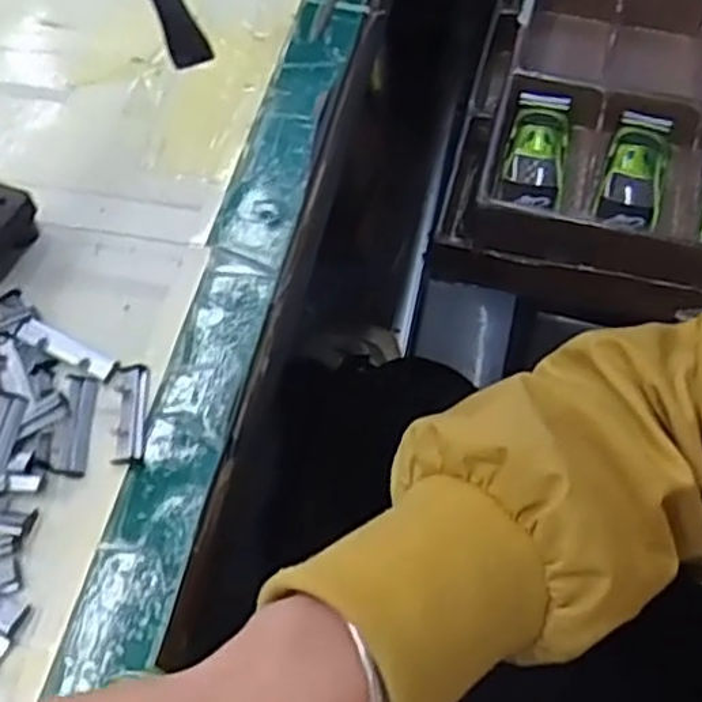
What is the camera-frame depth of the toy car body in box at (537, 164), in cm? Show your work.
Edges: (544, 108), (524, 206)
Real span parallel to the image plane ≈ 8.1 cm
Span in pixels = √((544 - 524)² + (206 - 108)²) = 100 px
Focal length ≈ 830 px
Depth = focal length · real span / span in pixels = 830 · 8.1 / 100 = 67.2 cm
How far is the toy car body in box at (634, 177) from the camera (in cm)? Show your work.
Edges: (646, 113), (623, 228)
Real span parallel to the image plane ≈ 9.2 cm
Span in pixels = √((646 - 623)² + (228 - 113)²) = 117 px
Depth = focal length · real span / span in pixels = 830 · 9.2 / 117 = 65.3 cm
